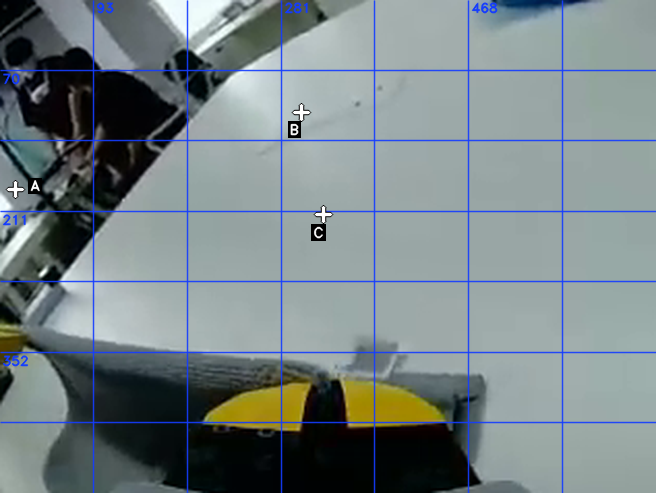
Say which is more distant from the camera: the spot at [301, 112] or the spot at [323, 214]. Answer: spot at [301, 112]
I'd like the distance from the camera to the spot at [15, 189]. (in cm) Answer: 381.9
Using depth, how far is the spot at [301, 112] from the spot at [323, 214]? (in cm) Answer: 29.0
